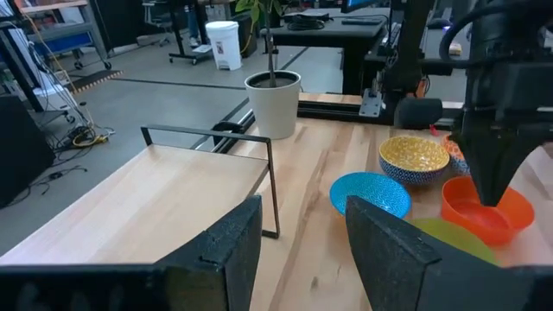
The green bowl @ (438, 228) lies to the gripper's right.
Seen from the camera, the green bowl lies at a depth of 40 centimeters.
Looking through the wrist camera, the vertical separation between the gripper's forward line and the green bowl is 17 centimeters down.
